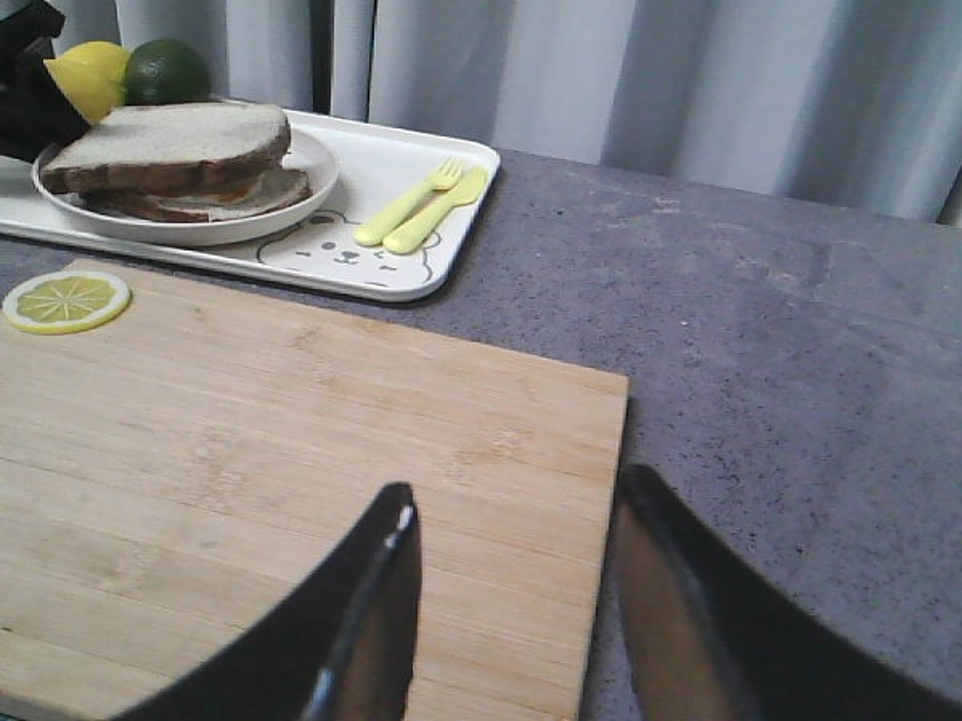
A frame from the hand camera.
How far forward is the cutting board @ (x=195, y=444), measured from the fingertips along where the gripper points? 20.9 centimetres more.
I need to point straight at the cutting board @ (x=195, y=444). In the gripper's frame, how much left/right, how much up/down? Go 14.2 centimetres left and 10.4 centimetres down.
